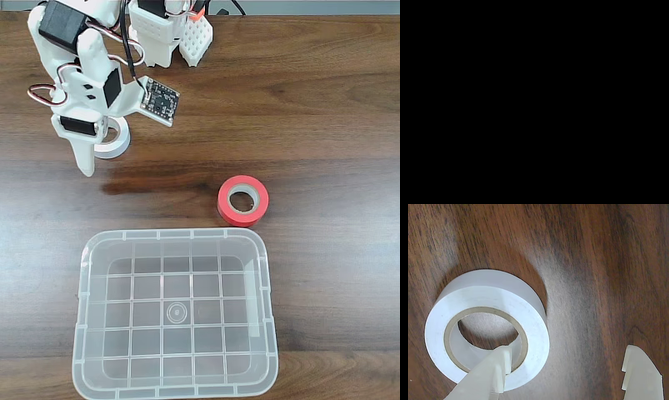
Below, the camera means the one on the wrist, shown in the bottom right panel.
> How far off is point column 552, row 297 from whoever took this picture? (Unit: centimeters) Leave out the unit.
12.1
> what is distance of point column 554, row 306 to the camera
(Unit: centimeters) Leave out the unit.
12.4
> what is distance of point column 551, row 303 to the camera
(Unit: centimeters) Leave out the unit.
12.2
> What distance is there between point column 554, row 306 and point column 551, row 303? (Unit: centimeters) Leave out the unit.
0.6
